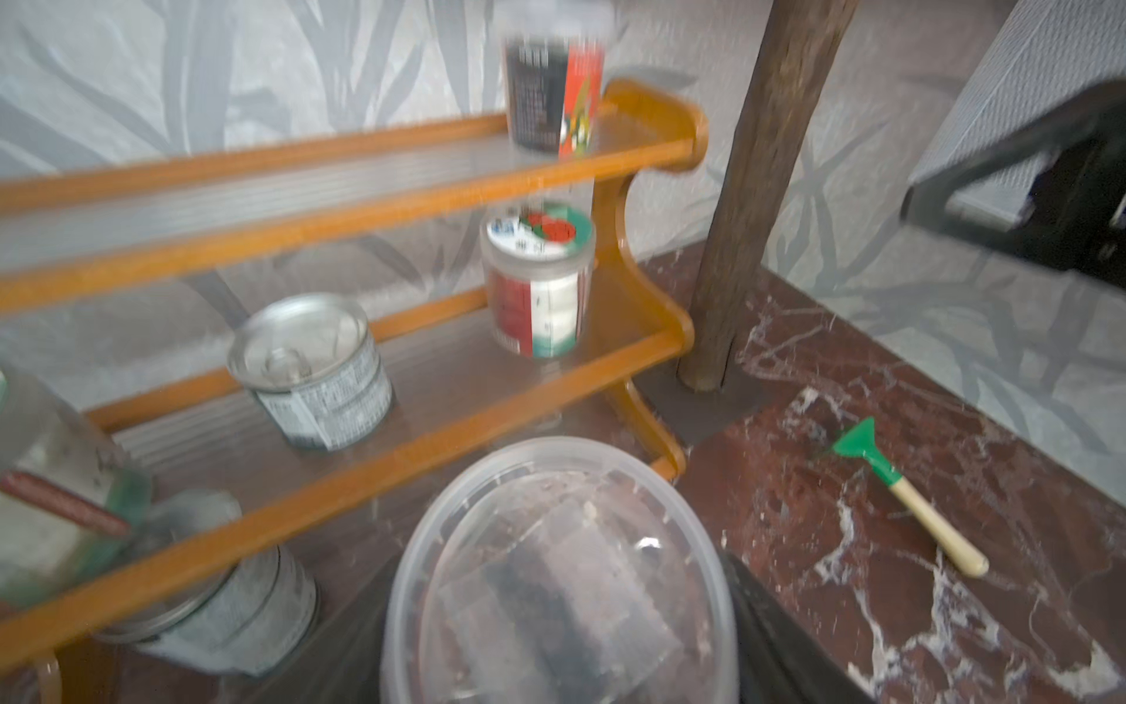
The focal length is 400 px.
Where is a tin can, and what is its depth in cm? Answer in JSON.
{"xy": [537, 238], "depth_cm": 27.4}
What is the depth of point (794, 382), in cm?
52.1
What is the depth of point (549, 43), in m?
0.20
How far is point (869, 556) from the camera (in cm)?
37.6
